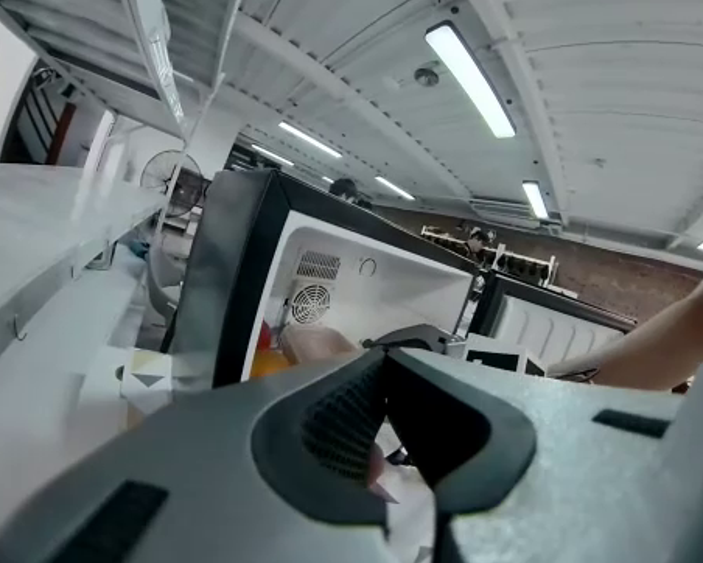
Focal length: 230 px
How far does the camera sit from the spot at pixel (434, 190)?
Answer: 4.3 metres
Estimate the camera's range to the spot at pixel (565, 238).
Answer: 3.3 metres
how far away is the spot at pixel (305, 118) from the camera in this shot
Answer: 3.4 metres
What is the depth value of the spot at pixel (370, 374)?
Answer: 0.1 metres
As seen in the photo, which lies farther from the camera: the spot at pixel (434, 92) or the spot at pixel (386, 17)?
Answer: the spot at pixel (434, 92)
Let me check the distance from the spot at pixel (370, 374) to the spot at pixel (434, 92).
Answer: 2.7 metres
